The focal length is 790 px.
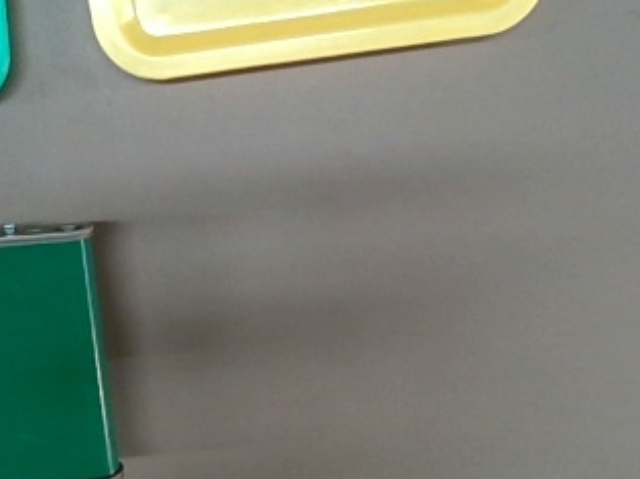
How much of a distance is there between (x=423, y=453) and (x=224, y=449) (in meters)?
0.142

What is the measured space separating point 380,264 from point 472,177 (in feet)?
0.267

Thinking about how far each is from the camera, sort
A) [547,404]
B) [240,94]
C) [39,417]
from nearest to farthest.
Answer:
1. [39,417]
2. [240,94]
3. [547,404]

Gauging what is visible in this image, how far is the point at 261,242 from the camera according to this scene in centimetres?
51.4

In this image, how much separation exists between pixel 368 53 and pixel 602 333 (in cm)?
25.2

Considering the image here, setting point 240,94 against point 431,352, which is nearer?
point 240,94

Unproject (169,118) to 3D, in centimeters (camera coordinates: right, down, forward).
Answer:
(-9.5, -7.6, 48.9)

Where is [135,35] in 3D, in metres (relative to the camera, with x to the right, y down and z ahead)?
(-0.110, -0.121, 0.462)

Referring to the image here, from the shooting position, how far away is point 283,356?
53.5cm

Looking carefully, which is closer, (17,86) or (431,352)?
(17,86)

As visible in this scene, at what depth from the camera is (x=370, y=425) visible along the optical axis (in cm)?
55.4

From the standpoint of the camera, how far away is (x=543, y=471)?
579mm

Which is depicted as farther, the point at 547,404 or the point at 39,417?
the point at 547,404

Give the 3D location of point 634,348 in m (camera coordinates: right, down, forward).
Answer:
(0.217, 0.076, 0.564)

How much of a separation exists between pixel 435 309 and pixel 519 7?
0.649ft

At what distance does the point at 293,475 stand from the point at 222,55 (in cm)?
29.5

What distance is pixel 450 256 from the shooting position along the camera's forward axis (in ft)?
1.748

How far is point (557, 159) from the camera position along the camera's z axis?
52.6 cm

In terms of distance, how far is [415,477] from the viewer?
56.8 cm

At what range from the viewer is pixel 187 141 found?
49.4cm

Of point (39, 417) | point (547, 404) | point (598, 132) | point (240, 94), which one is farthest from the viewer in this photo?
point (547, 404)

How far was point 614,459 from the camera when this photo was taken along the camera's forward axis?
0.583 metres

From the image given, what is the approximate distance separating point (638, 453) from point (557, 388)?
83 mm
